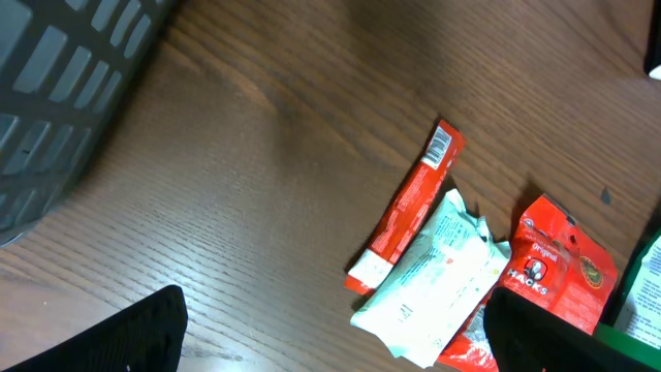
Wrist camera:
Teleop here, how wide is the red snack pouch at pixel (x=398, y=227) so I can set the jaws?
~1.1 inches

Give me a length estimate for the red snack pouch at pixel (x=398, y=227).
~6.1 inches

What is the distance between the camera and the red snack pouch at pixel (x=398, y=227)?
~10.6 inches

